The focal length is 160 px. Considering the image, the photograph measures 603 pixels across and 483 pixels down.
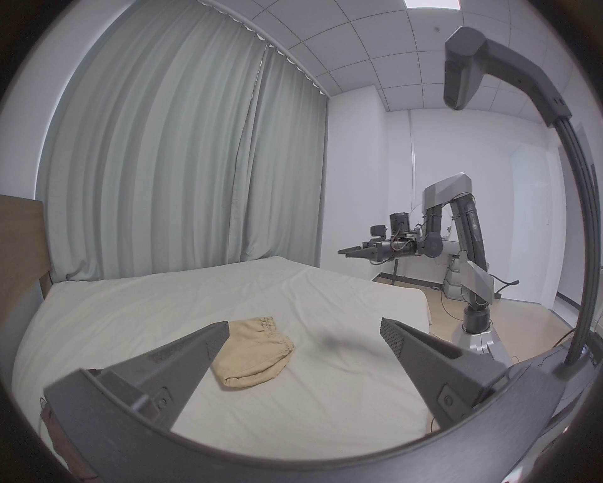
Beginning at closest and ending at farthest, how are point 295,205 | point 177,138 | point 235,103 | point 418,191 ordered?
point 177,138 → point 235,103 → point 295,205 → point 418,191

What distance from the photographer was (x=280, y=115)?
4.944 ft

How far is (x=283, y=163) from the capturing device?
1658 mm

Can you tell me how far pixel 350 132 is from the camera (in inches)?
80.67

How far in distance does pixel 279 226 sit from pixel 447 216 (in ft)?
8.182

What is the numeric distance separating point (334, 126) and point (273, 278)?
7.869ft

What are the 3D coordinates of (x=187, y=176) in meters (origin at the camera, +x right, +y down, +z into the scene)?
(-0.817, -0.474, 0.983)

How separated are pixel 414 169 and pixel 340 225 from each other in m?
1.580

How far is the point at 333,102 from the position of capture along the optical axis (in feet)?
7.049

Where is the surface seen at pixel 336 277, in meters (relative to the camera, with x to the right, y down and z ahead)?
(0.268, 0.273, 1.230)

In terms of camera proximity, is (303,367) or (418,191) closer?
(303,367)

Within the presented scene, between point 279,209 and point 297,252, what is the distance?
623 mm

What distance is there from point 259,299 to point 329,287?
1.518ft

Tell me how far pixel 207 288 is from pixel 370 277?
204.9 cm

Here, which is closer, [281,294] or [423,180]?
[281,294]

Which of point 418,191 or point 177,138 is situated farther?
point 418,191

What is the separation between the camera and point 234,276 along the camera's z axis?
3.504ft

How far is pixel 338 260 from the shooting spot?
2286 mm

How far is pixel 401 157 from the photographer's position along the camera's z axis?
225.3cm

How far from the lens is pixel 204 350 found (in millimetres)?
66

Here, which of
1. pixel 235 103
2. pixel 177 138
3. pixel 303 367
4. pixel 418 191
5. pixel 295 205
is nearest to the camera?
pixel 303 367

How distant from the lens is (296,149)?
179.4cm

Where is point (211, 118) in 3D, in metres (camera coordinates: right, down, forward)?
(-0.709, -0.972, 0.996)
